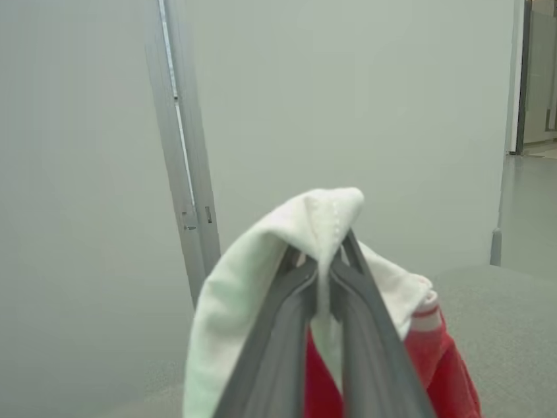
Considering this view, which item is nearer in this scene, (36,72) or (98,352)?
(36,72)

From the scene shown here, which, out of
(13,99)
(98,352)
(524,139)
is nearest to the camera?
(13,99)

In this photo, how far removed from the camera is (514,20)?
84.8cm

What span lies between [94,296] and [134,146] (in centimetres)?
27.1

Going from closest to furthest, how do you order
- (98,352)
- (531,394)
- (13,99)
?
(531,394)
(13,99)
(98,352)

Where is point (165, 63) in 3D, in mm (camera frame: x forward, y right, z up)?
(559, -188, 245)

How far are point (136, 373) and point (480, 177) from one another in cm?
105.6

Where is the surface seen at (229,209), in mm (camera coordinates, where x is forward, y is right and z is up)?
(674, -97, -1)

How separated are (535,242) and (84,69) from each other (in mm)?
2220

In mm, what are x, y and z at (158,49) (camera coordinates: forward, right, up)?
(551, -196, 264)

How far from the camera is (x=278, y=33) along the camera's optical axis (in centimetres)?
62.5

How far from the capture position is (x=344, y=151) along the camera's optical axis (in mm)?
748

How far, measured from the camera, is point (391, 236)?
86.5 cm

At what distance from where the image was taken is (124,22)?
52.2 cm

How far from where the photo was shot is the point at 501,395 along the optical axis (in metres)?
0.300

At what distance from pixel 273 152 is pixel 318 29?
268 millimetres

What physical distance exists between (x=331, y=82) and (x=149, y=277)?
540 millimetres

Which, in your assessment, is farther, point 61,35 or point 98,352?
point 98,352

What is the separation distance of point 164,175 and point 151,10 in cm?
26.7

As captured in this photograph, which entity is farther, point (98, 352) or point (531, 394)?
point (98, 352)

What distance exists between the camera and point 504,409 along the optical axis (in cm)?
28.5

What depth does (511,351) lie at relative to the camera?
0.355m

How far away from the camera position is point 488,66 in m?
0.865
